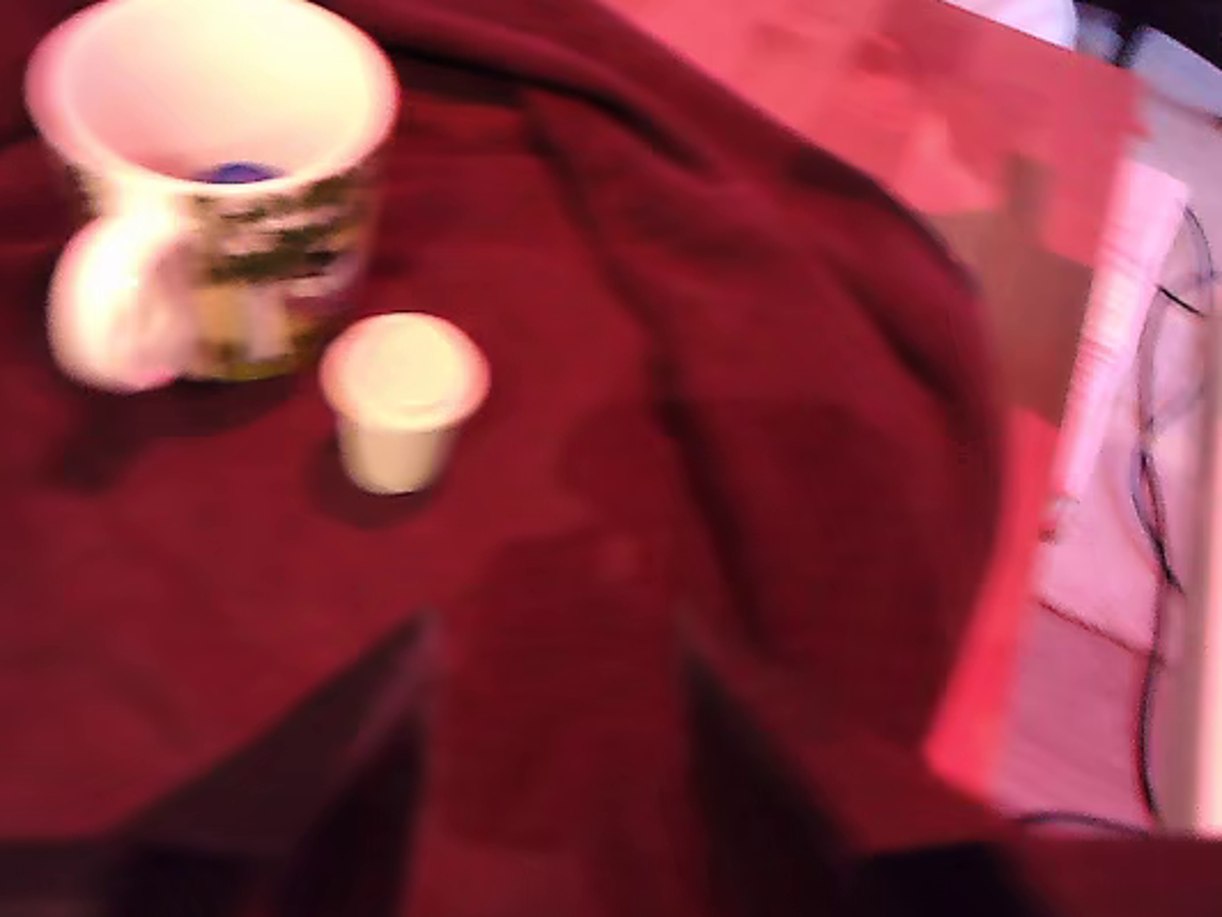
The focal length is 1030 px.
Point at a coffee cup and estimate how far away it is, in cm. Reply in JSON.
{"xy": [212, 118], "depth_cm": 30.6}
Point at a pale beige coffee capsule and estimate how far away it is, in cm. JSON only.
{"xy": [405, 375], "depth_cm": 26.1}
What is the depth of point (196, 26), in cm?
28.8
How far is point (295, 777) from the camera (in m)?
0.087
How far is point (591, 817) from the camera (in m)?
0.236
